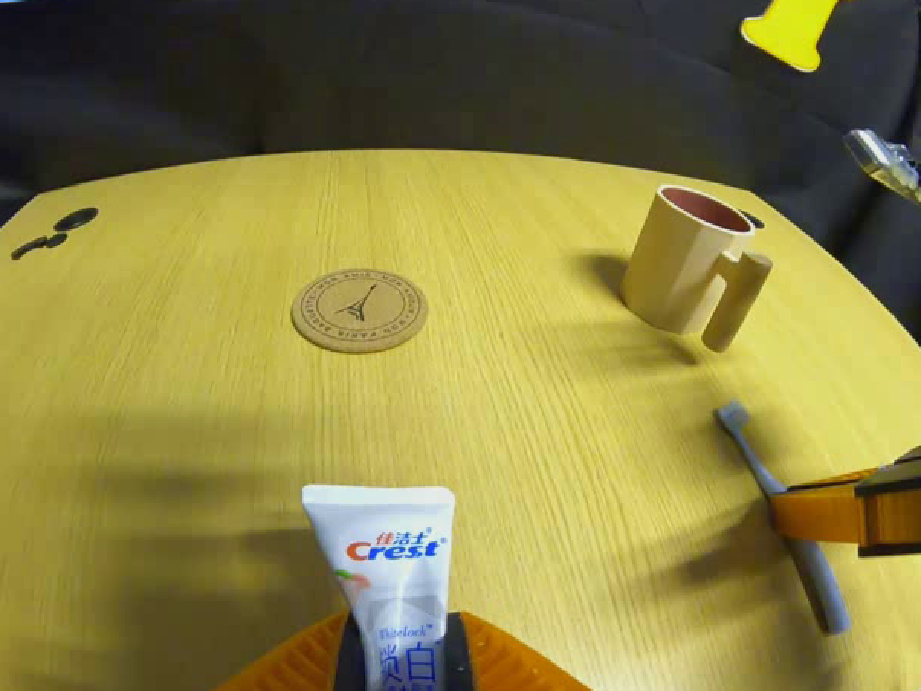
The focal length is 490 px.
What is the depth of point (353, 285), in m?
0.338
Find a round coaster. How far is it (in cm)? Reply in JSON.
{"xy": [359, 309], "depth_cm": 32.1}
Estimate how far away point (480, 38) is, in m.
0.373
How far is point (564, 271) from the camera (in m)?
0.372
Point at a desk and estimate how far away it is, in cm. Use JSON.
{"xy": [122, 453], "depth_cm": 23.3}
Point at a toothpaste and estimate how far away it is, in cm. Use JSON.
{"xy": [390, 577], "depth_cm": 12.1}
